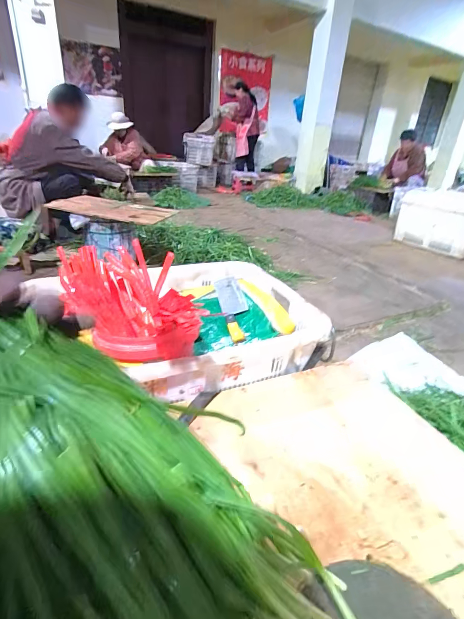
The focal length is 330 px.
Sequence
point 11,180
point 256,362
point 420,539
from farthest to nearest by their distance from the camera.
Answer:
point 11,180 > point 256,362 > point 420,539

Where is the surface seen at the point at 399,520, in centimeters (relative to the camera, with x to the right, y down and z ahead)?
(23.4, 29.5, 46.4)

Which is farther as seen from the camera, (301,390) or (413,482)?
(301,390)

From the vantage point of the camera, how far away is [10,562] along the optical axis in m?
0.166

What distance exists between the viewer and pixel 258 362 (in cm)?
68.5

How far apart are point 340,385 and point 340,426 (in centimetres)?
11.3

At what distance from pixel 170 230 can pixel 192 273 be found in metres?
0.937

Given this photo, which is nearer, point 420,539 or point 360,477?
point 420,539

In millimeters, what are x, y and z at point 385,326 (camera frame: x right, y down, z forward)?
(645, 73, 1403)

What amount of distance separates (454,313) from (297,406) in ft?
4.193

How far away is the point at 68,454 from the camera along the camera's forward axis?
19.7 centimetres

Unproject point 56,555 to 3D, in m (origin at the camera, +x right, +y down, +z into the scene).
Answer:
(-0.091, 0.127, 0.172)

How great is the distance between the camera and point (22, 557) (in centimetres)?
16.8

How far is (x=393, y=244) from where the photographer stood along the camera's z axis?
2.267 meters

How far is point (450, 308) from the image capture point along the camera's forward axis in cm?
157.8

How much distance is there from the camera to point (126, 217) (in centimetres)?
149.1

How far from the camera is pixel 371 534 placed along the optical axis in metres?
0.447

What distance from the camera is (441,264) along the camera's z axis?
198.5cm

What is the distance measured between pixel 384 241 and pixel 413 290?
0.734 m

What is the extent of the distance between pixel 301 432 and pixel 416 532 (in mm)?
209

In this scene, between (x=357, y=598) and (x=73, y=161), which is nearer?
(x=357, y=598)

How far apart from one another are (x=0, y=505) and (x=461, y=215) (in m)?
2.579

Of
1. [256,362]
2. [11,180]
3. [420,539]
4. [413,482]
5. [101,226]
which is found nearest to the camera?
[420,539]
